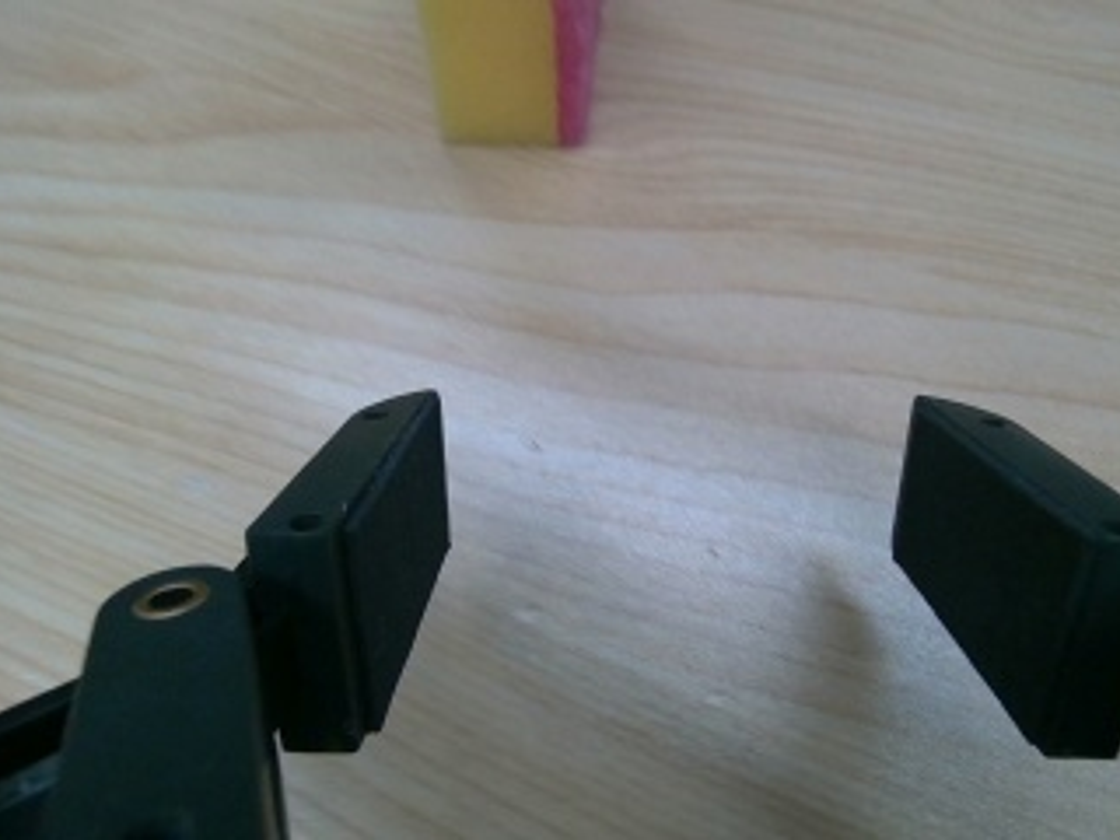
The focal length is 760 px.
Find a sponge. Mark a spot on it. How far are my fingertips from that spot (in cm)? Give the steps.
Where the fingertips would meet: pixel (671, 464), depth: about 11.2 cm
Sponge: pixel (512, 47), depth: about 14.1 cm
Forward = object depth - fingertip depth = 14.1 - 11.2 = 2.9 cm
Right of the fingertips: about -2.7 cm
Down from the fingertips: about -7.6 cm
Distance = sqrt(forward^2 + right^2 + down^2) = sqrt(2.9^2 + (-2.7)^2 + (-7.6)^2) = 8.6 cm
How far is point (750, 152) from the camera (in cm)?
16.2
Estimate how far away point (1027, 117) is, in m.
0.170
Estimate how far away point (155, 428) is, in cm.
12.7
